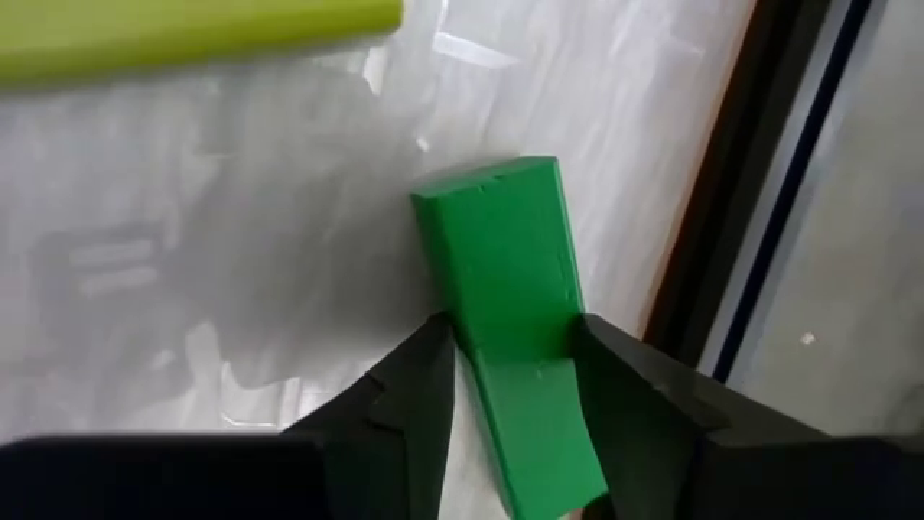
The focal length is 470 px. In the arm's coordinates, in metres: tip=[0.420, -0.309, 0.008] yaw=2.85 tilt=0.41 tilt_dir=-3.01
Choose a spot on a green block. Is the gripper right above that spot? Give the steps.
Green block: at (497, 253)
Going straight down, the gripper lands at: (505, 340)
Error right in the picture ~ -0.008 m
Error up in the picture ~ 0.024 m
Picture right, in the arm's axes = (cos(yaw), sin(yaw)) = (cos(2.85), sin(2.85)) = (-0.958, 0.287)
Picture up, in the arm's axes = (-sin(yaw), cos(yaw)) = (-0.287, -0.958)
Move = error right * picture right + error up * picture up = -0.008 * (-0.958, 0.287) + 0.024 * (-0.287, -0.958) = (0.001, -0.025) m
New position = tip + move = (0.420, -0.309) + (0.001, -0.025) = (0.421, -0.334) m
Length of the move = sqrt(0.001**2 + (-0.025)**2) = 0.025 m
Lined up (within 0.02 m)? 0.025 >= 0.02, so no
